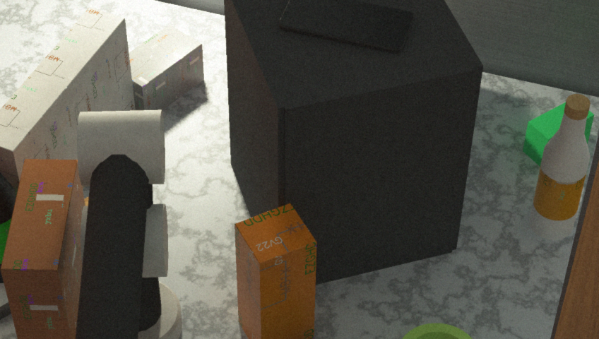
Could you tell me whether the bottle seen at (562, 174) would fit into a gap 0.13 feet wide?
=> No.
